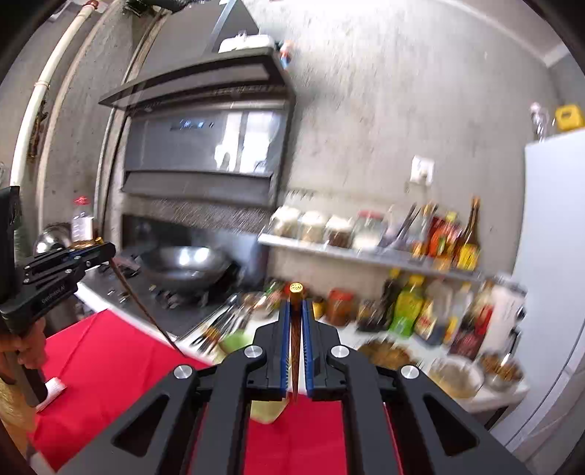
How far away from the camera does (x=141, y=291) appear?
0.731m

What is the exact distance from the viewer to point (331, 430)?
1.049 feet

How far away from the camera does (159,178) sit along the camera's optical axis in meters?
0.920

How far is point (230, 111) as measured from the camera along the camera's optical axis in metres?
0.780

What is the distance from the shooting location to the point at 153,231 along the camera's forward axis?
999 mm

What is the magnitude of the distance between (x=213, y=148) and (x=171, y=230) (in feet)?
1.446

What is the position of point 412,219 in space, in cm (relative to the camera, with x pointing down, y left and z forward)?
(-6.2, -38.7, 66.1)

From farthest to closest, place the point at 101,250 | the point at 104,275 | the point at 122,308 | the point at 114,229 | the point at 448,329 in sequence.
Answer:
the point at 114,229, the point at 104,275, the point at 448,329, the point at 122,308, the point at 101,250

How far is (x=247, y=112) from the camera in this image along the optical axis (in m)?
0.768

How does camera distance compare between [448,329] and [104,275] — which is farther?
[104,275]

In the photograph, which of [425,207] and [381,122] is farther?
[381,122]

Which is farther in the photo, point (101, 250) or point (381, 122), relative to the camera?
point (381, 122)

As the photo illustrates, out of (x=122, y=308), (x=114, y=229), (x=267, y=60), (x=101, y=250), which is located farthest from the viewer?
(x=114, y=229)

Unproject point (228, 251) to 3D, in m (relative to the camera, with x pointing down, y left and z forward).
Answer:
(0.056, 0.266, 0.916)

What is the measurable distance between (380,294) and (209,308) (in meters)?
0.636

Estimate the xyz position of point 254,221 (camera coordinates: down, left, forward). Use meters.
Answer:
(-0.063, 0.148, 0.877)

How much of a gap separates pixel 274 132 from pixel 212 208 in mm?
404

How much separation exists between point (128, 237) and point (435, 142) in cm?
156.6

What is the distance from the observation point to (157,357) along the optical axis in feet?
1.421

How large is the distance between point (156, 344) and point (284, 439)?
1.345ft

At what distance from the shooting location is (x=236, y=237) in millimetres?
901

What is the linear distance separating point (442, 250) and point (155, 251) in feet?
3.522

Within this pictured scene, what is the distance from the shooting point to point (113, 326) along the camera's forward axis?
1.568 ft
